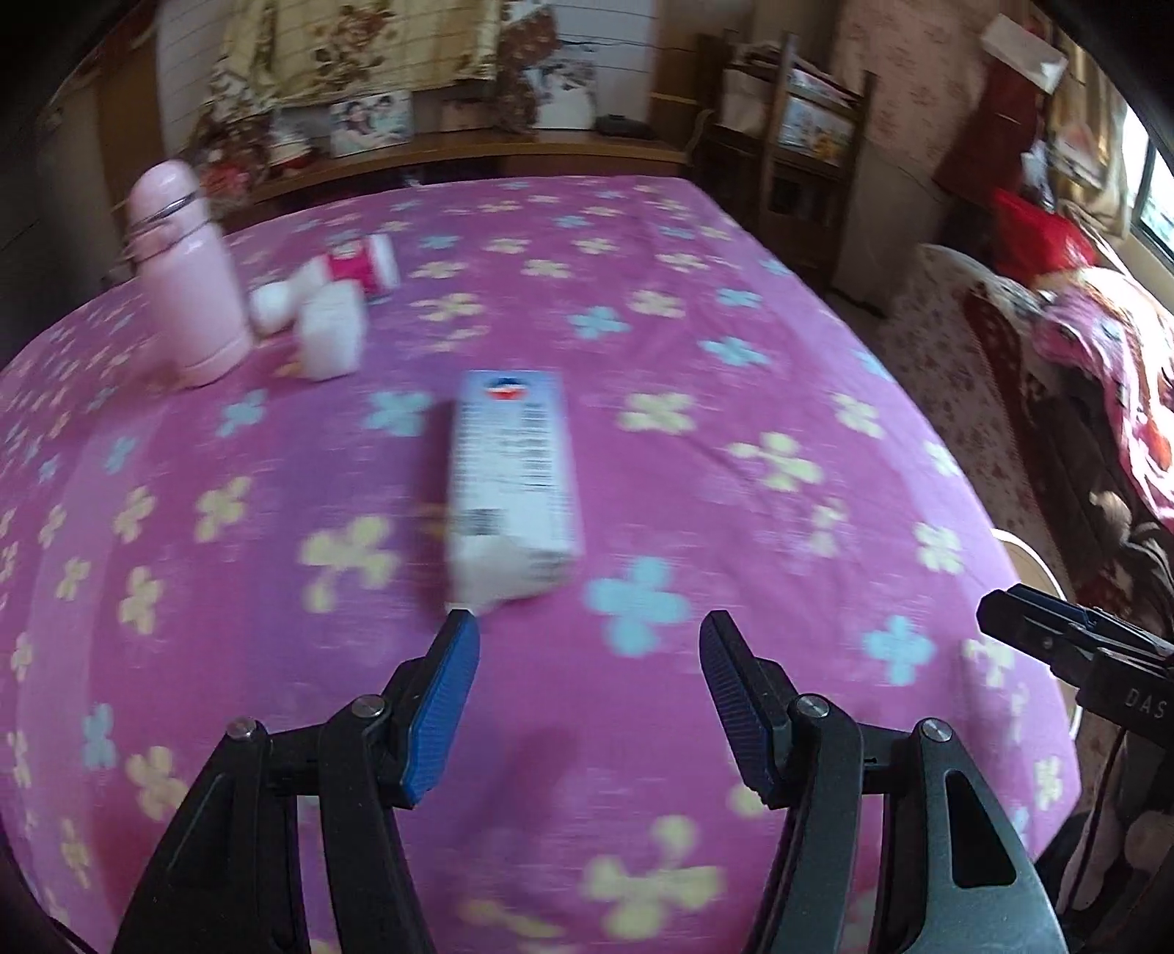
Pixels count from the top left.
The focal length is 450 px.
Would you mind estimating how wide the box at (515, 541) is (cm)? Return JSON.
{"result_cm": 5.0}
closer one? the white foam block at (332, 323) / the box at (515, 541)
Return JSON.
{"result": "box"}
